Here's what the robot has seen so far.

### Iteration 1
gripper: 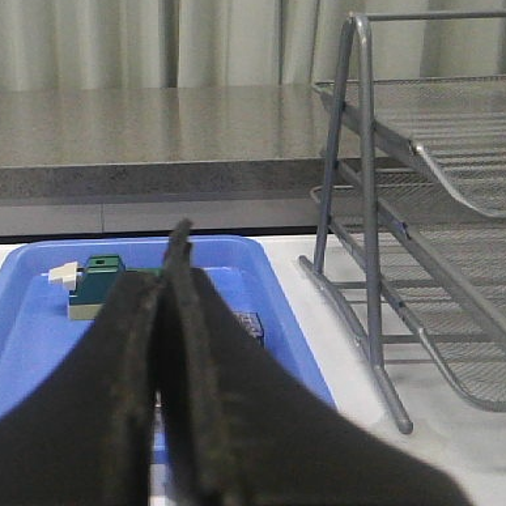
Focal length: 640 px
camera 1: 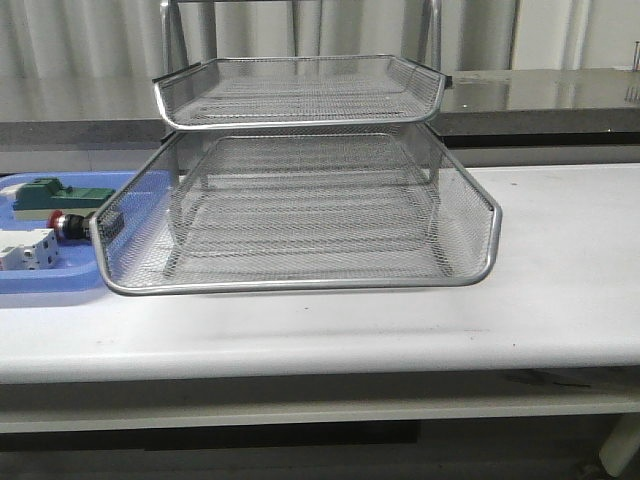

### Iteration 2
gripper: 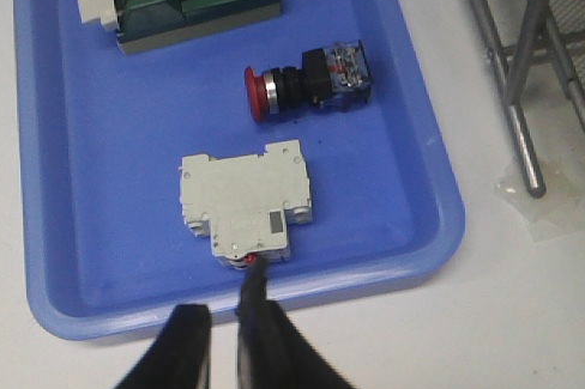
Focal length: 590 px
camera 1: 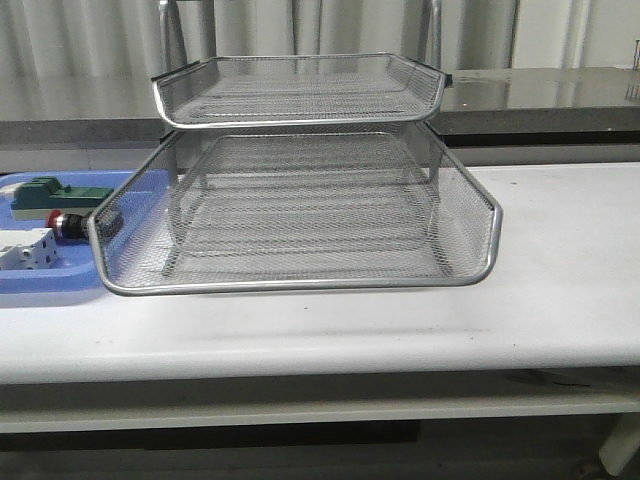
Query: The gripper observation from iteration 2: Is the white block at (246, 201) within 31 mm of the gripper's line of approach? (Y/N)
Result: N
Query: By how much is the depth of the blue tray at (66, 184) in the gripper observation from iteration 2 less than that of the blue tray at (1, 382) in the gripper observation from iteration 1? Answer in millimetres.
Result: 89 mm
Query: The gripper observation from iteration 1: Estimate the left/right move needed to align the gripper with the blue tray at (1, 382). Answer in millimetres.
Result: Left: 112 mm
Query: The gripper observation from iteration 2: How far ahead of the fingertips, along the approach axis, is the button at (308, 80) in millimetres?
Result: 265 mm
